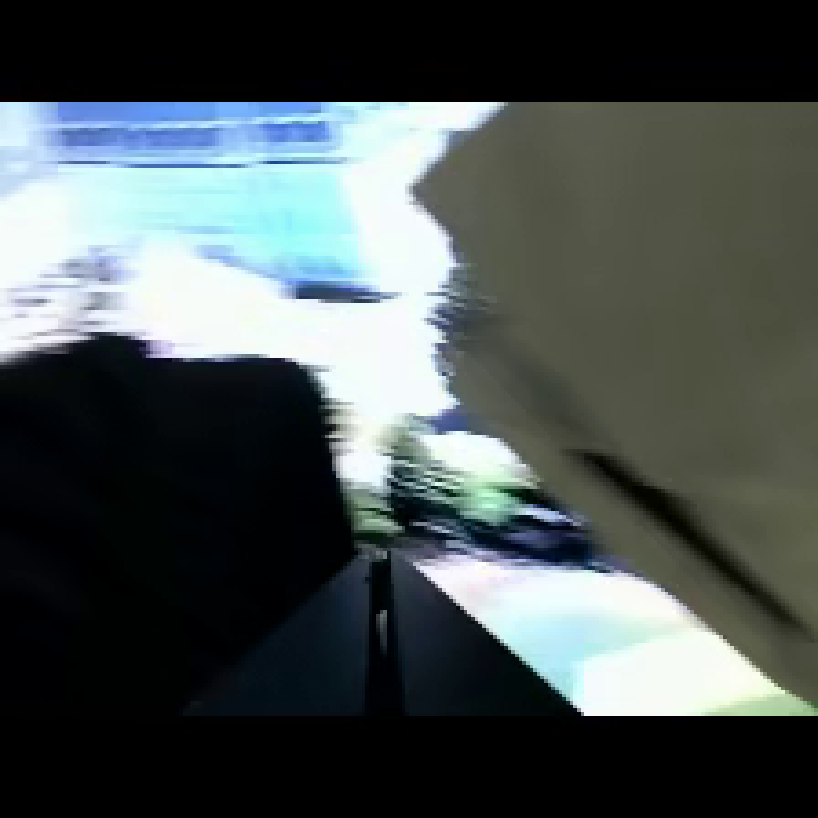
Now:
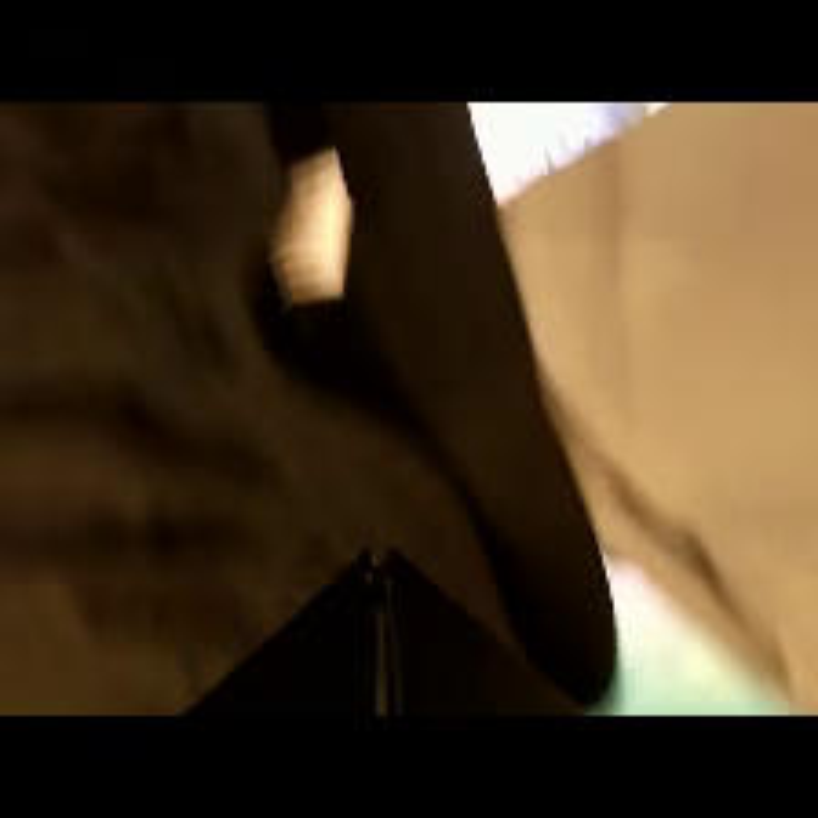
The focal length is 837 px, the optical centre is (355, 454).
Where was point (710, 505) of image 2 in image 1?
[691, 477]
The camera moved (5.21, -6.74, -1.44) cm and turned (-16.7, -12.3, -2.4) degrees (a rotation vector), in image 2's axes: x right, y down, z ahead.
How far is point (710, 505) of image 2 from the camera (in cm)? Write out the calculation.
In image 1: (691, 477)
Lens distortion: small
Corrected for the turn = (691, 477) rotated by (16.7, 12.3, 2.4) degrees = (946, 235)
Parallax in y = 235 - 505 = -270 px
Pixels from centre = 235 - 454 = -219 px
Depth = (focal length × move down - pixels from centre × move ahead) / parallax = (837 × (-6.74) - (-219) × (-1.44)) / (-270) = (-5641.38 - 315.36) / (-270) = -5956.74 / (-270) = 22.1 cm
